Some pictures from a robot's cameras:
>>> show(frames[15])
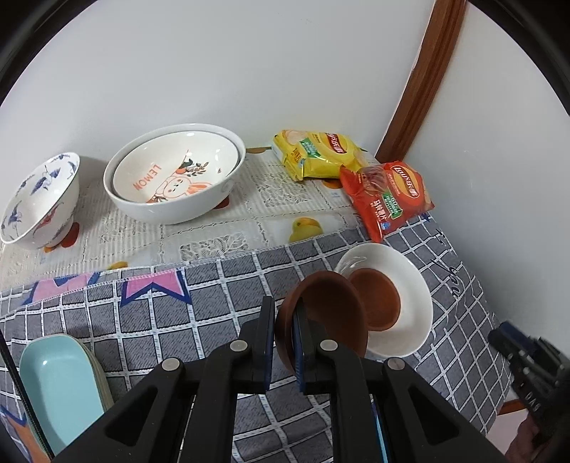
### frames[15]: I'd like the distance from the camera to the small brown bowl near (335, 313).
The small brown bowl near (335, 313) is at a depth of 5.2 in.

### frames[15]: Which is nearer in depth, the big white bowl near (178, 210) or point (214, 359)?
Checking the big white bowl near (178, 210) against point (214, 359), the one with less depth is point (214, 359).

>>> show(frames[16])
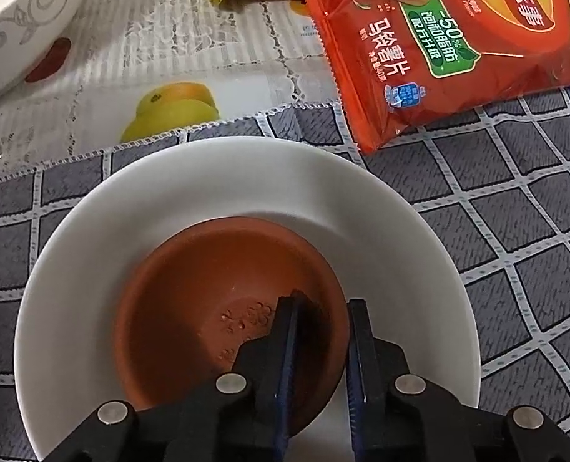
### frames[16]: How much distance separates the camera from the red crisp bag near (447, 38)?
In camera coordinates, the red crisp bag near (447, 38) has a depth of 5.9 in.

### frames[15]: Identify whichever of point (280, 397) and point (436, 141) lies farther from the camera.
Out of point (280, 397) and point (436, 141), the one further from the camera is point (436, 141).

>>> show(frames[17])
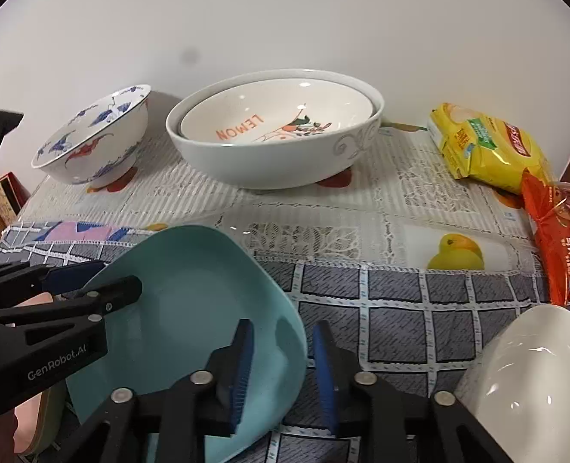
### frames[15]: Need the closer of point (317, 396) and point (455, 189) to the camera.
For point (317, 396) versus point (455, 189), closer to the camera is point (317, 396).

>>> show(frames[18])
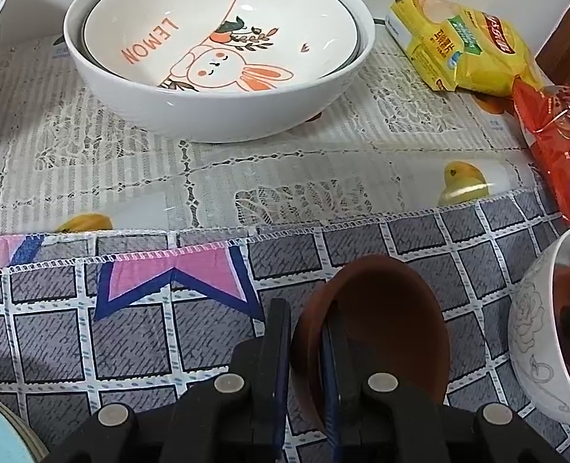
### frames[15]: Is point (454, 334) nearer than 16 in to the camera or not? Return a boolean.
true

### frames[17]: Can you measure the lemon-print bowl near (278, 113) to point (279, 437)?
The vector from the lemon-print bowl near (278, 113) to point (279, 437) has a length of 12.1 in.

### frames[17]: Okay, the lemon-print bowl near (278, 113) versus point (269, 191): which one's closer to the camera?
Weighing the lemon-print bowl near (278, 113) against point (269, 191) for camera distance, the nearer is point (269, 191).

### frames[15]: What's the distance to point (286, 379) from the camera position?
The camera is separated from point (286, 379) by 7.2 in.

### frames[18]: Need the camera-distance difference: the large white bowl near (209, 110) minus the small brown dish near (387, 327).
Relative to the camera, the large white bowl near (209, 110) is deeper than the small brown dish near (387, 327) by 1.2 in.

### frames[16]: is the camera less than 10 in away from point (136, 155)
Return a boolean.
true

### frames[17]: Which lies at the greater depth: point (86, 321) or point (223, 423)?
Between point (86, 321) and point (223, 423), the object deeper in the scene is point (86, 321).

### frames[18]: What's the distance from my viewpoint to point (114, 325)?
The image puts point (114, 325) at a depth of 6.3 in.

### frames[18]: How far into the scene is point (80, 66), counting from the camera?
The scene depth at point (80, 66) is 6.1 in.

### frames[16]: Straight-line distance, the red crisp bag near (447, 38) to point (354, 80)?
The red crisp bag near (447, 38) and point (354, 80) are 2.0 in apart.

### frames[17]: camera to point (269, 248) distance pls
From the lens, point (269, 248) is about 7.1 in away.

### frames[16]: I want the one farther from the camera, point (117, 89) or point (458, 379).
Between point (117, 89) and point (458, 379), the one lying at greater depth is point (117, 89).

